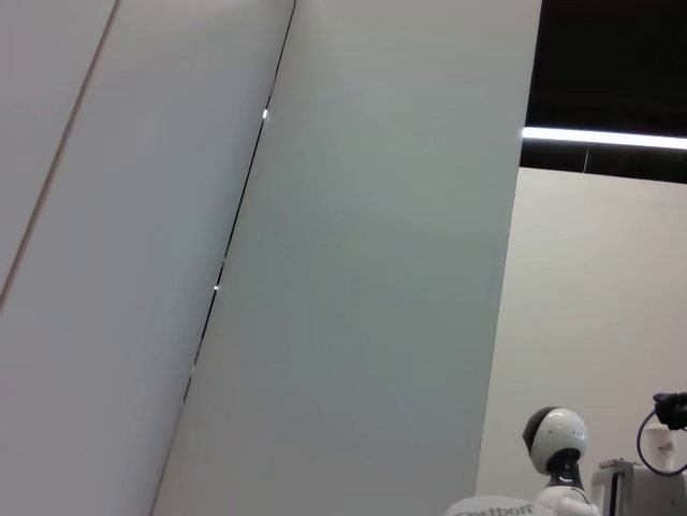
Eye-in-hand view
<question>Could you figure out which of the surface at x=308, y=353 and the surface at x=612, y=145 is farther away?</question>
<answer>surface at x=612, y=145</answer>
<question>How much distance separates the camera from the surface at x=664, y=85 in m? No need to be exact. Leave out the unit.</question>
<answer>3.54</answer>
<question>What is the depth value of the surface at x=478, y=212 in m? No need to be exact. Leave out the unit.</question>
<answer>0.91</answer>
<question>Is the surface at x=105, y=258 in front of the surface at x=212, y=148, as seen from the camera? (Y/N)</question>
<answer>Y</answer>
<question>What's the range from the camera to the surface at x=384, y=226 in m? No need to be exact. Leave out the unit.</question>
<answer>0.92</answer>
